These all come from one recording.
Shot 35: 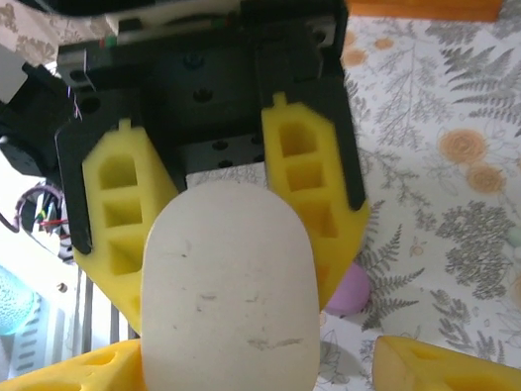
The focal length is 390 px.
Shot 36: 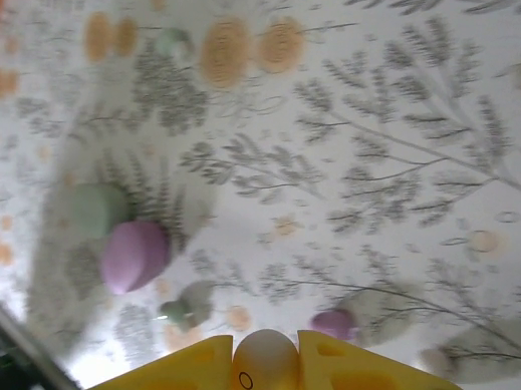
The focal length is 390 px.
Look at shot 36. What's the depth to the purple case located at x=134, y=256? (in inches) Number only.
10.3
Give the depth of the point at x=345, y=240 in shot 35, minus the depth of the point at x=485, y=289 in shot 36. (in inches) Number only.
-2.0
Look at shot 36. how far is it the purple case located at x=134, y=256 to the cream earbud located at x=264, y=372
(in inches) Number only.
7.9
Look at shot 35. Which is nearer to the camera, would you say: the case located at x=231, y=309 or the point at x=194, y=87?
case located at x=231, y=309
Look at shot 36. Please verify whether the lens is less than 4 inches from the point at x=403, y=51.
no
